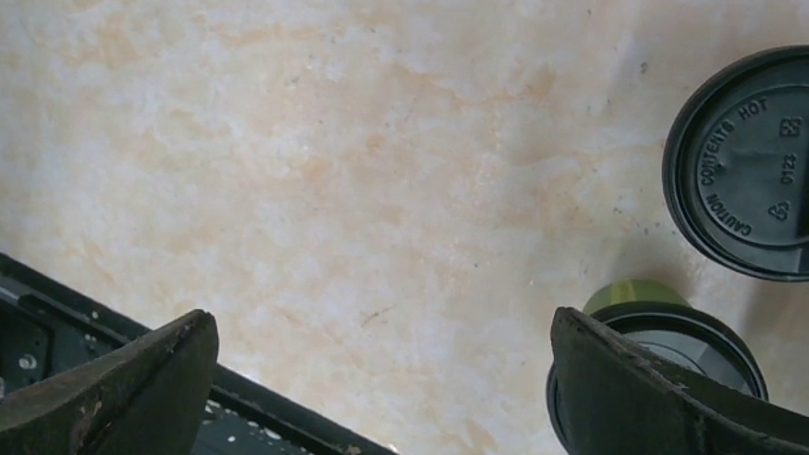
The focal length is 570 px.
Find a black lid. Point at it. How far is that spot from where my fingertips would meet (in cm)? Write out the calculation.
Where the fingertips would meet: pixel (383, 318), depth ≈ 14.9 cm
Black lid: pixel (803, 162), depth ≈ 20.7 cm
Ahead = object depth − fingertip depth = 20.7 − 14.9 = 5.8 cm
Right of the fingertips ≈ 15.2 cm
Down from the fingertips ≈ -4.9 cm
Total distance = √(ahead² + right² + down²) = √(5.8² + 15.2² + (-4.9)²) = 17.0 cm
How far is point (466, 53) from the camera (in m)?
0.352
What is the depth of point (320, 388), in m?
0.431
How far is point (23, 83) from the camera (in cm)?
46.6
